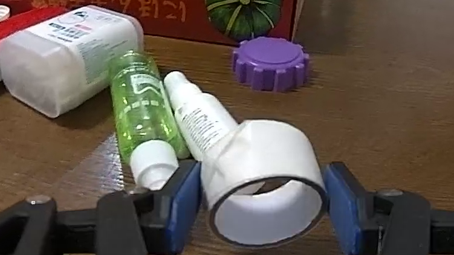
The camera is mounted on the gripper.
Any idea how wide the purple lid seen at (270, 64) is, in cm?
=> 5 cm
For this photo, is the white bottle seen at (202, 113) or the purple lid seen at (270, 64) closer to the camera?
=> the white bottle
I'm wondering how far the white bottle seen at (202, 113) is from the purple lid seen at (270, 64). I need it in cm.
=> 9 cm
